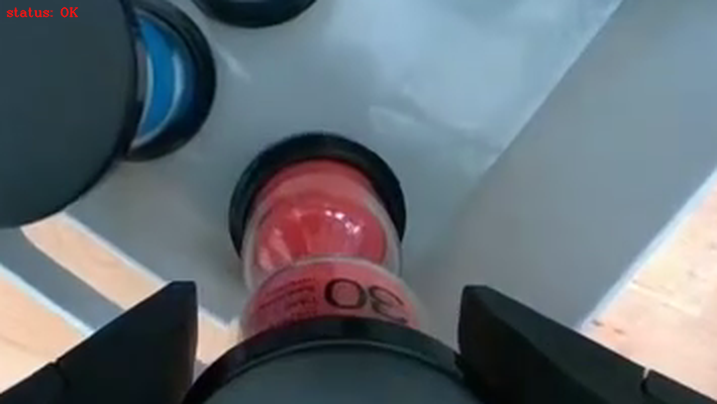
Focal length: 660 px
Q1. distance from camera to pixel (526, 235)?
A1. That's 6.4 in.

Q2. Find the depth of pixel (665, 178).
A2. About 5.1 in from the camera.

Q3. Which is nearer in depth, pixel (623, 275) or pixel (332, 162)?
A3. I'd say pixel (623, 275).

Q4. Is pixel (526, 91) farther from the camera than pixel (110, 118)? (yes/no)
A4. Yes

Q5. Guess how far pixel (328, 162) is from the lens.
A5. It's 6.6 in away.

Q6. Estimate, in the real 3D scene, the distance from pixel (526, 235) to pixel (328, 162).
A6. About 2.0 in.

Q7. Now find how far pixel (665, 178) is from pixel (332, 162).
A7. I get 2.9 in.

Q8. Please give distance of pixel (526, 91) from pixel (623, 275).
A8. ~3.4 in

